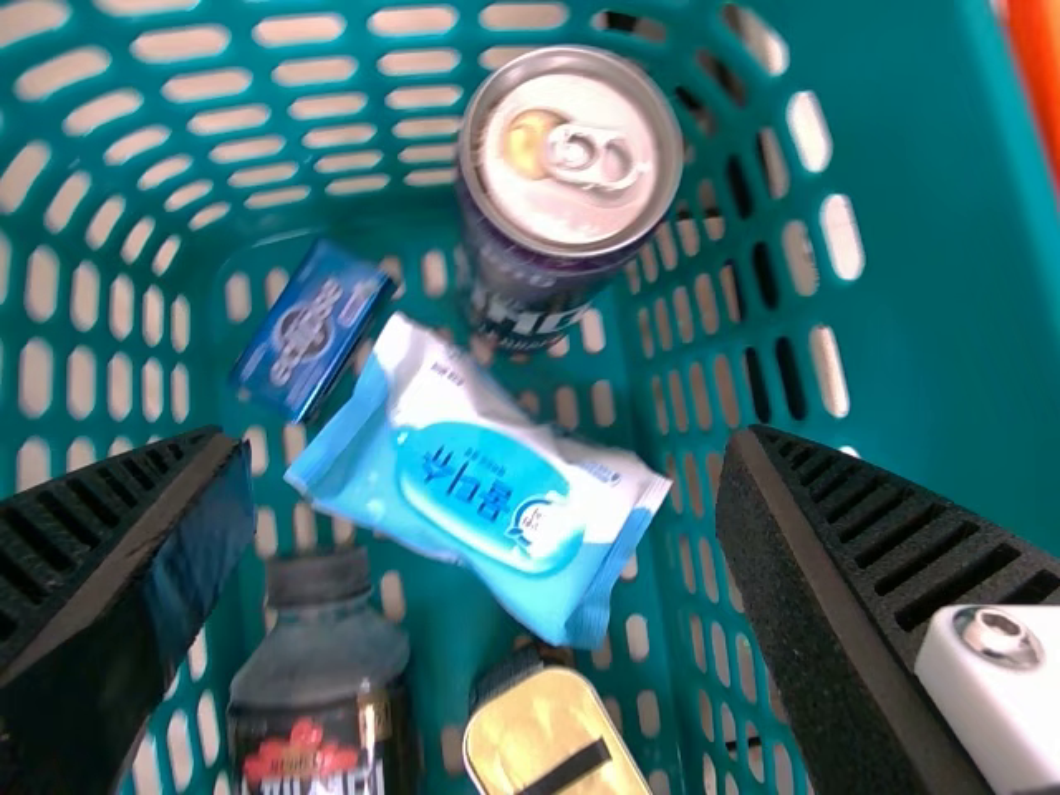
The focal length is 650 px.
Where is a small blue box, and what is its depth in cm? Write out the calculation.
Pixel: (310, 328)
Opposite edges: (264, 406), (361, 258)
Span in pixels = sqrt((361 - 264)^2 + (406 - 258)^2) = 177 px
True span: about 7.6 cm
Distance from the camera = focal length * true span / span in pixels = 650 * 7.6 / 177 = 27.9 cm
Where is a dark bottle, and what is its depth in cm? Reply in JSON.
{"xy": [323, 696], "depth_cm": 22.6}
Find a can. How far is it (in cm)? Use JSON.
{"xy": [563, 183], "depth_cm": 16.1}
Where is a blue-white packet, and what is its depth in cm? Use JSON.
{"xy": [497, 481], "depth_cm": 24.4}
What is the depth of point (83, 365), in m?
0.212
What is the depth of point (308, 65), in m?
0.204
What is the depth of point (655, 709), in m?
0.300
